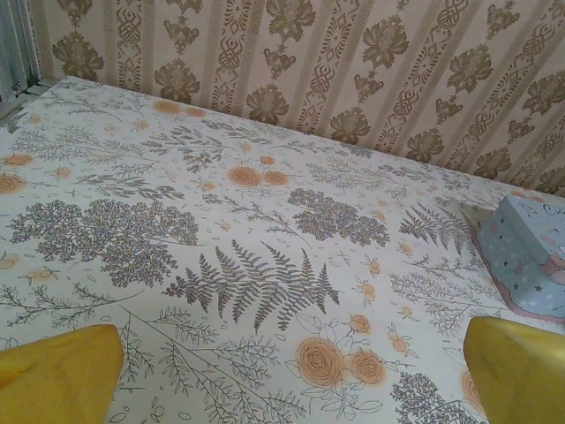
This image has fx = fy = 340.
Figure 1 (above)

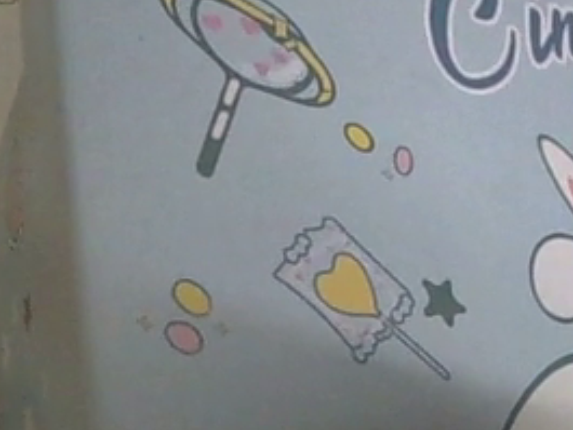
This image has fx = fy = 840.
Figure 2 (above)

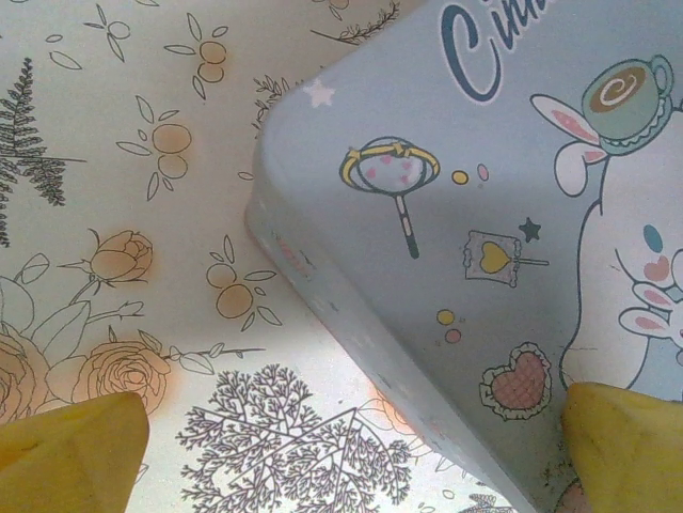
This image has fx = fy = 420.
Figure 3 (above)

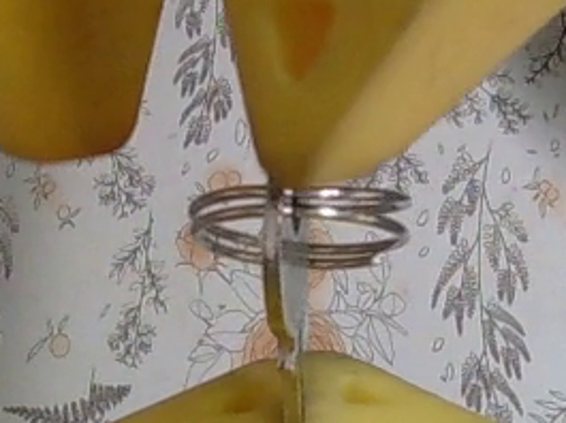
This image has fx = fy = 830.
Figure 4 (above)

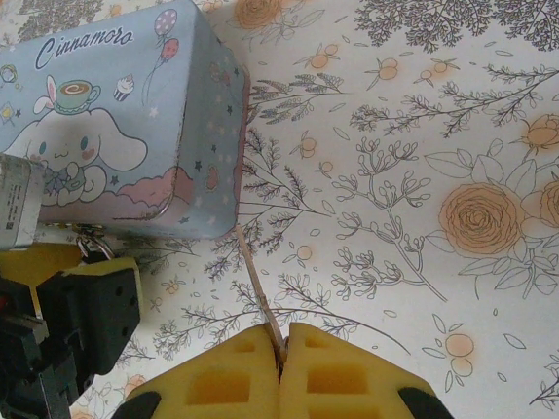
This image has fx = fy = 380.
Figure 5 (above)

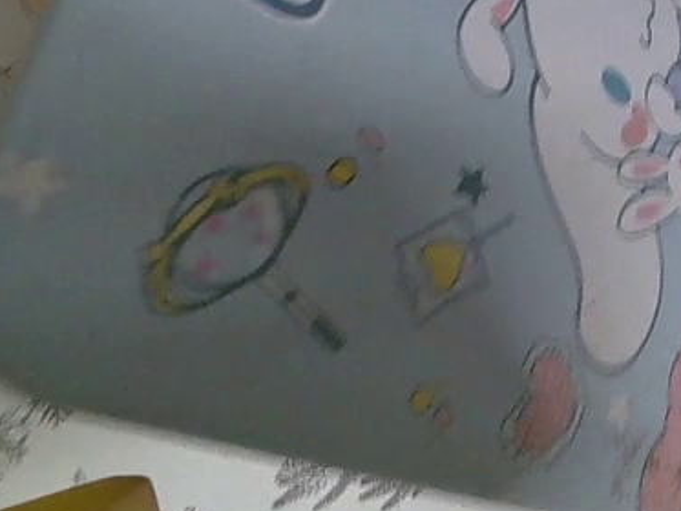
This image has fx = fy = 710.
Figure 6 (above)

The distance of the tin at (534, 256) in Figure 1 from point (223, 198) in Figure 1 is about 340mm.
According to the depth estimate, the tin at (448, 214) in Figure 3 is 88mm from the camera.
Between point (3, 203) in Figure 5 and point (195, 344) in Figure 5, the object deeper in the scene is point (195, 344) in Figure 5.
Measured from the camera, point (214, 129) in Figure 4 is 345mm away.
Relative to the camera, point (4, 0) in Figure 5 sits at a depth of 428mm.
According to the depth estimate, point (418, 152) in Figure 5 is 220mm from the camera.
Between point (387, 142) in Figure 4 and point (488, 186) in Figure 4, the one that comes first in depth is point (387, 142) in Figure 4.
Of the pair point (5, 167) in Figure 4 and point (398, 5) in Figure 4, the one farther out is point (5, 167) in Figure 4.
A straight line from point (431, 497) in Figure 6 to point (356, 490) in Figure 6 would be 23mm long.
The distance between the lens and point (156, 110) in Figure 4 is 349mm.
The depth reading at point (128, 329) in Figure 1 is 253mm.
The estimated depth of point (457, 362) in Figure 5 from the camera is 190mm.
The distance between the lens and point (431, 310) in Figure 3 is 86mm.
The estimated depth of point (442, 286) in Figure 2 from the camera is 100mm.
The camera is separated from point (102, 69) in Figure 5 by 209mm.
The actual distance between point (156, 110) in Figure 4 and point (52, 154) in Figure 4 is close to 274mm.
